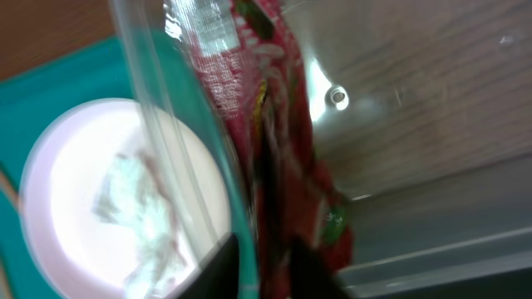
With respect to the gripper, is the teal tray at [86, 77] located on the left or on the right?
It's left for the teal tray at [86, 77].
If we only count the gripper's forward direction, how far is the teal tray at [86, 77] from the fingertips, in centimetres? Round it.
About 17 centimetres.
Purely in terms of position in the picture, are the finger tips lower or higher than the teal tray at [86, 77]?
In the picture, the finger tips appear lower than the teal tray at [86, 77].
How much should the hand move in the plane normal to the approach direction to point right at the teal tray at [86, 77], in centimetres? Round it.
Go 16 centimetres left and 3 centimetres up.
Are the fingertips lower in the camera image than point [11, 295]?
No.
